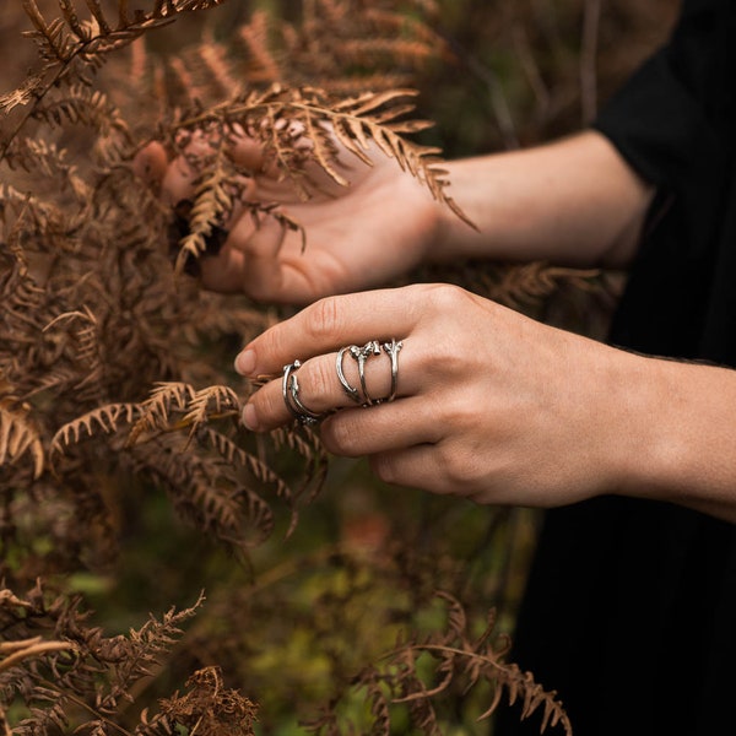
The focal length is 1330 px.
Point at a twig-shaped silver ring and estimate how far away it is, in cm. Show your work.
Location: (295, 396)
Opposite edges: (285, 366), (307, 426)
Size in pixels = √((307 − 285)² + (426 − 366)²) = 64 px
Real size ≈ 2.4 cm
Depth = focal length × real size ÷ size in pixels = 1330 × 2.4 ÷ 64 = 49.9 cm
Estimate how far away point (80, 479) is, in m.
0.576
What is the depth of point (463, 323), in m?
0.486
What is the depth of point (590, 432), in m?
0.504
